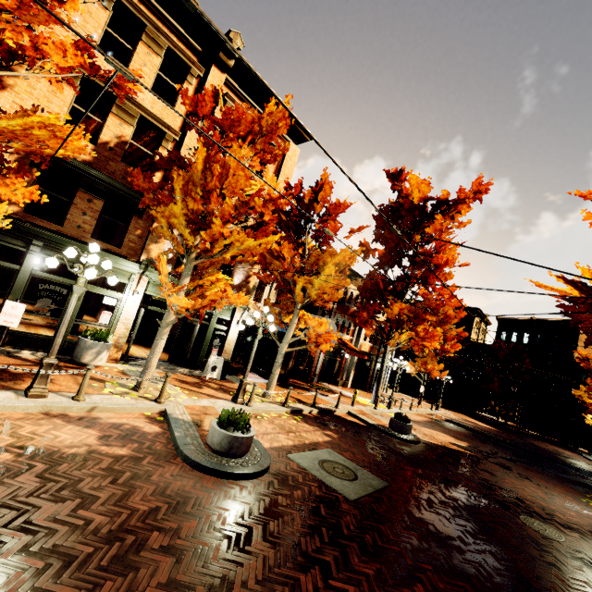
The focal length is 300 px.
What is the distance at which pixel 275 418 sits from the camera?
35.5 ft

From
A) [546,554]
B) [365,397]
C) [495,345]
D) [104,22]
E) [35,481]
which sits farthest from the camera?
[495,345]

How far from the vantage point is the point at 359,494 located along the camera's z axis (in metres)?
6.81

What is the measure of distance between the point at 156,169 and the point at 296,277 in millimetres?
6964

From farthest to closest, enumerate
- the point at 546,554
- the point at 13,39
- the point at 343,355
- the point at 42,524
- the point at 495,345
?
the point at 495,345, the point at 343,355, the point at 13,39, the point at 546,554, the point at 42,524

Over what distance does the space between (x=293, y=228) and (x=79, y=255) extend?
28.0 ft

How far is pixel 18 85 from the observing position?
335 inches

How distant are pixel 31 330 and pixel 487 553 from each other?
54.9 feet

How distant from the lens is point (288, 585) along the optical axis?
12.4ft

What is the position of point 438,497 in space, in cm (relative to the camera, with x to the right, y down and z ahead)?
(388, 546, 804)

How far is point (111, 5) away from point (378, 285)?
1711cm

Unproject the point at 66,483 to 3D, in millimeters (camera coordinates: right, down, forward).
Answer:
(-3455, 2816, 4449)

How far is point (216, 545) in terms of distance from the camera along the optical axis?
13.5ft

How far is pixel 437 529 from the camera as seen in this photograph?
20.7ft

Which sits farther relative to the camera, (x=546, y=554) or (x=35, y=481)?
(x=546, y=554)

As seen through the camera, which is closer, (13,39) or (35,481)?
(35,481)

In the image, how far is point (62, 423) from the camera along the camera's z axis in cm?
613

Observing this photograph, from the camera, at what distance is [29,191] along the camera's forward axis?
21.0 feet

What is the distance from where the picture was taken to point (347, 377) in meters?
25.4

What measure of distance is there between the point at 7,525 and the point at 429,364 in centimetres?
2949

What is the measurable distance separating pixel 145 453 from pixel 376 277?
16.8 metres

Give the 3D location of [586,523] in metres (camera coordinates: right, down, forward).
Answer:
(9.29, 7.25, 9.45)

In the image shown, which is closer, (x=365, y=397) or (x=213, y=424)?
(x=213, y=424)
